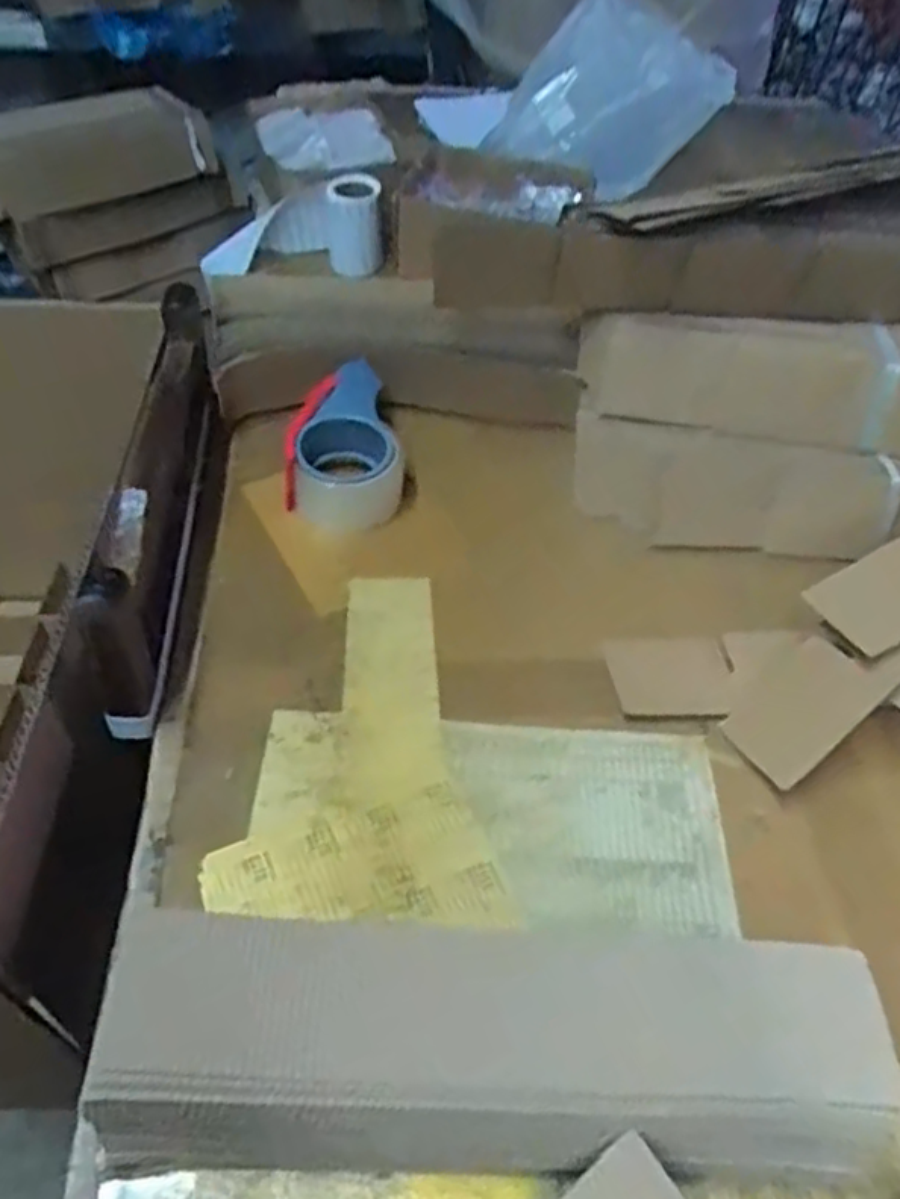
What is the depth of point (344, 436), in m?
0.71
